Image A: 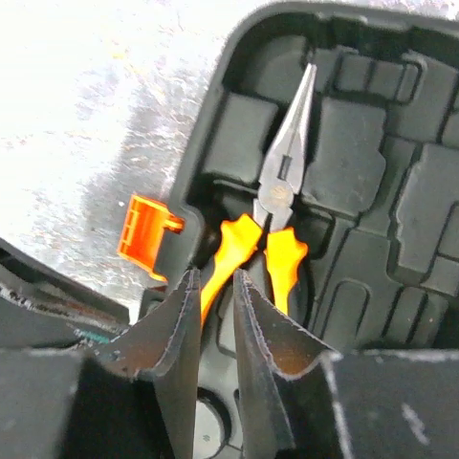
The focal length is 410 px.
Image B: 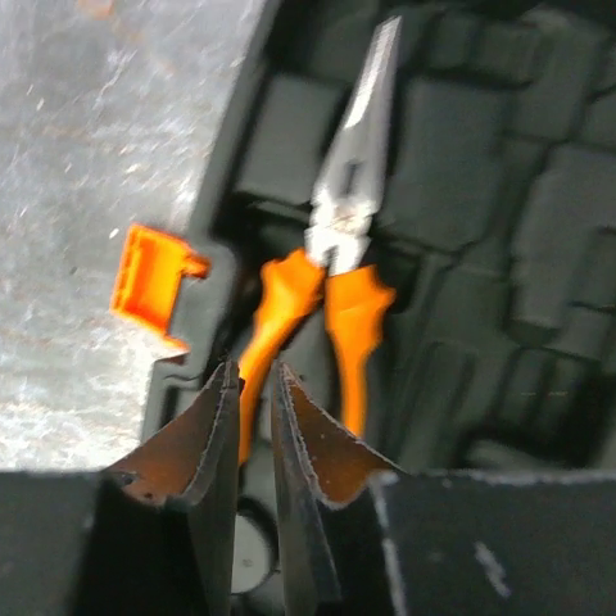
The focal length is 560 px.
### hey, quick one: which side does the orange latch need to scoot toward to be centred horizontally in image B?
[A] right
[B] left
A

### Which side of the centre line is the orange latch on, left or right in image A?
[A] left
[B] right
A

